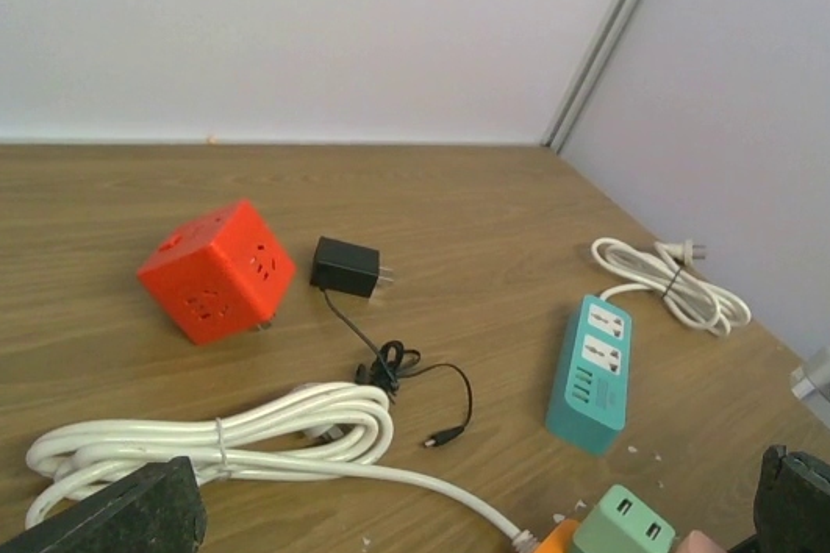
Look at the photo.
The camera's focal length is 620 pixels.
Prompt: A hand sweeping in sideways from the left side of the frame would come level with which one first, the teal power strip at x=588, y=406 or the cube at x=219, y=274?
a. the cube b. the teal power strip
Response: a. the cube

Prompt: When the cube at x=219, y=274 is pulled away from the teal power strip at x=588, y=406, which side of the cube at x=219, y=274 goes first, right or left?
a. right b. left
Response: b. left

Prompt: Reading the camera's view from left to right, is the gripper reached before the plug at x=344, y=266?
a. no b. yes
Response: a. no

